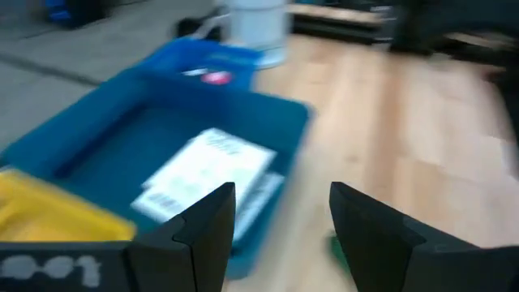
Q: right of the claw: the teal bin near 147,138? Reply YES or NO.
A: NO.
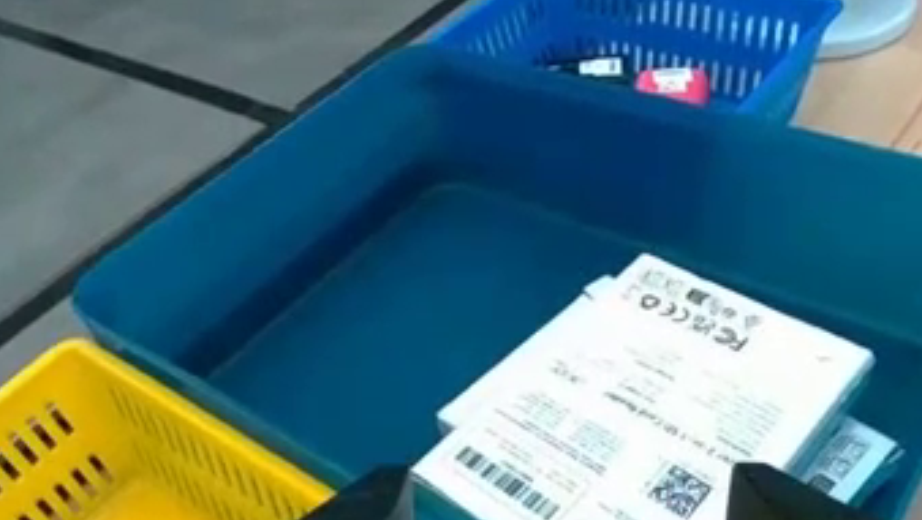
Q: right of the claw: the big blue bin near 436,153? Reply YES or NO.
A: NO.
